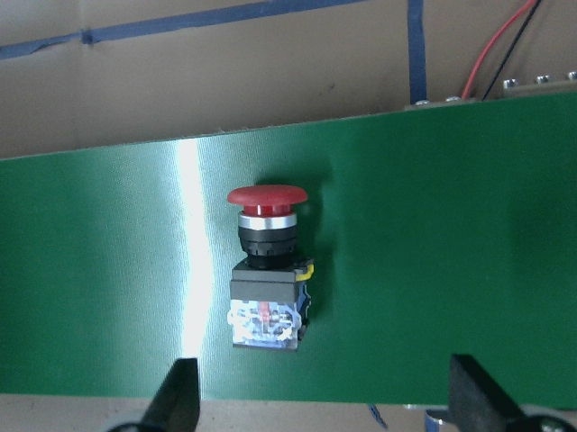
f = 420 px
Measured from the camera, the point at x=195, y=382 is fourteen centimetres away.
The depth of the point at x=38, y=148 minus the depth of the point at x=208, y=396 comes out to nine centimetres.
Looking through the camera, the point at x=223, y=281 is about twenty-four centimetres away.
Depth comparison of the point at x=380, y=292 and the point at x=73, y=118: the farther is the point at x=73, y=118.
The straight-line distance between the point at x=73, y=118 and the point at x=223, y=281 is nineteen centimetres.
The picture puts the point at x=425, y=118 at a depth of twenty-one centimetres.
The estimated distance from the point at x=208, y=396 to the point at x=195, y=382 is eleven centimetres.
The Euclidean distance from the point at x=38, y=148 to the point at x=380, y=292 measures twenty-nine centimetres.
